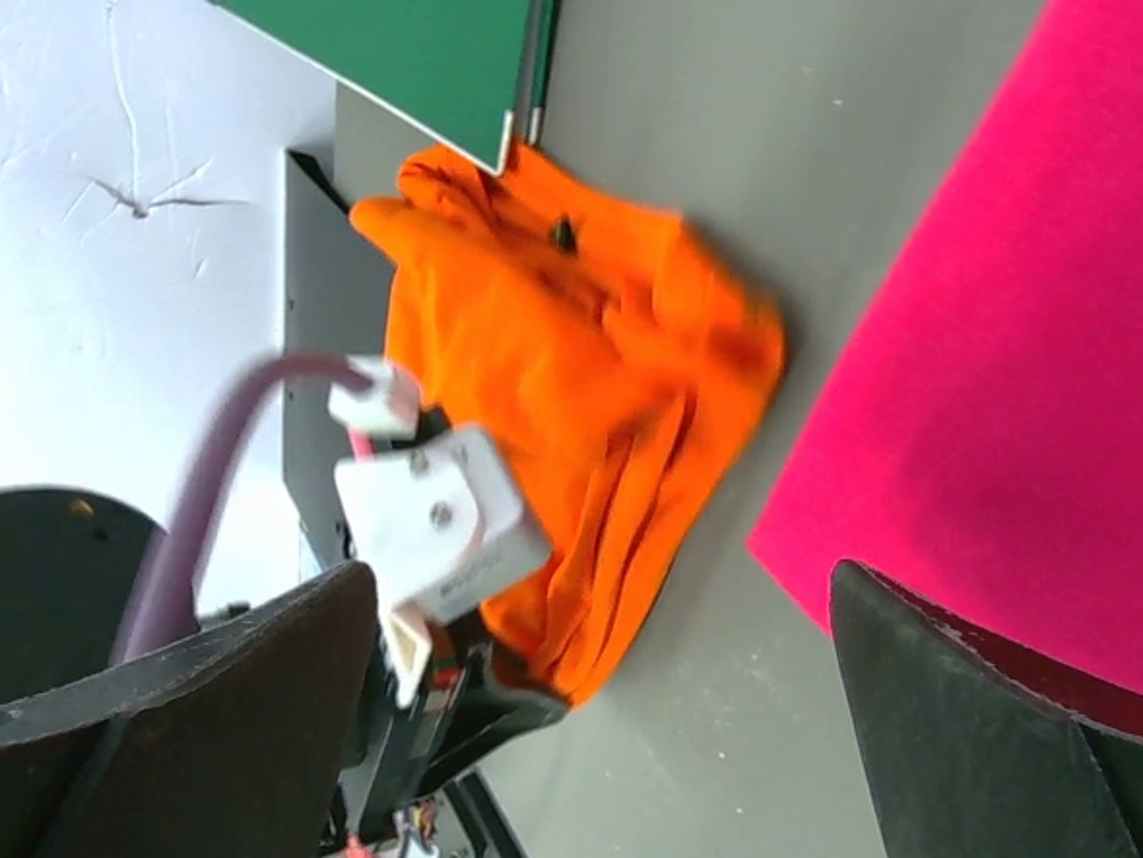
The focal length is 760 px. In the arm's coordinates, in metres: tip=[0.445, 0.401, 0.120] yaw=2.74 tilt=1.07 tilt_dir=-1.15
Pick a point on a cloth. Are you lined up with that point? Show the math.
Cloth: at (606, 350)
Going straight down, the gripper lands at: (795, 524)
Gap right in the picture ~ -0.092 m
Gap up in the picture ~ 0.036 m
Picture right, in the arm's axes = (cos(yaw), sin(yaw)) = (cos(2.74), sin(2.74)) = (-0.920, 0.391)
Picture up, in the arm's axes = (-sin(yaw), cos(yaw)) = (-0.391, -0.920)
Move = gap right * picture right + gap up * picture up = -0.092 * (-0.920, 0.391) + 0.036 * (-0.391, -0.920) = (0.071, -0.069) m
Goal = tip + move = (0.445, 0.401) + (0.071, -0.069) = (0.516, 0.332) m
Distance to move = sqrt(0.071**2 + (-0.069)**2) = 0.099 m
Lined up (within 0.02 m)? 0.099 >= 0.02, so no
